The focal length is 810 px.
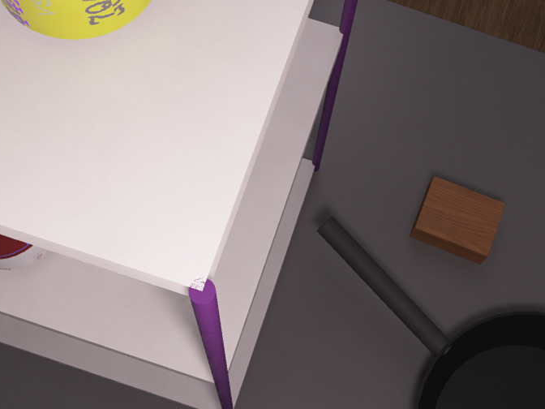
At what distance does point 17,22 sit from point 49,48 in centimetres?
1.7

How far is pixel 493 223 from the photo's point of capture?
33.25 inches

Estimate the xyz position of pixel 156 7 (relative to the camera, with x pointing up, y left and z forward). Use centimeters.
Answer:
(7.6, 4.5, 31.4)

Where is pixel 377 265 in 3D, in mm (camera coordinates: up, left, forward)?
(-60, -103, 796)

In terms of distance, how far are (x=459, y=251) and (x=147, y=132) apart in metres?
0.61

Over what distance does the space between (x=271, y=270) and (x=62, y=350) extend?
0.727 ft

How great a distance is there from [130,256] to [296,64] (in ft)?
1.18

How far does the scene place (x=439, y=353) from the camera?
0.79 meters

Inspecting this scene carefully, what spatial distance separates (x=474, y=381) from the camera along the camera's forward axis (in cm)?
81.8

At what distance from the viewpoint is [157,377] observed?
0.80 metres

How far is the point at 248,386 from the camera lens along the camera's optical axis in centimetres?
81.3

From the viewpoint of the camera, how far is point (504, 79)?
36.90 inches

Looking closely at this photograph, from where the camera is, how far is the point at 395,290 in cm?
79.1

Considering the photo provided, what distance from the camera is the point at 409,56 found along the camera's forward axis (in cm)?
94.4

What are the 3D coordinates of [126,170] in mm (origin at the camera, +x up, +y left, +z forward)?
(12, 52, 292)

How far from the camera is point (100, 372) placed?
798 millimetres
